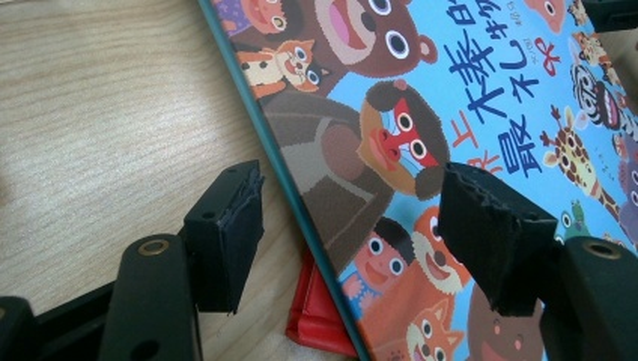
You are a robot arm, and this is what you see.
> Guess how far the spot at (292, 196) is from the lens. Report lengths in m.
0.091 meters
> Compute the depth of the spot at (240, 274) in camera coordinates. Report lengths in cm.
7.1 centimeters
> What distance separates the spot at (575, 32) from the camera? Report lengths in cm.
21.1 centimeters
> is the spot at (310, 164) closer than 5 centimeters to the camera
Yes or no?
no
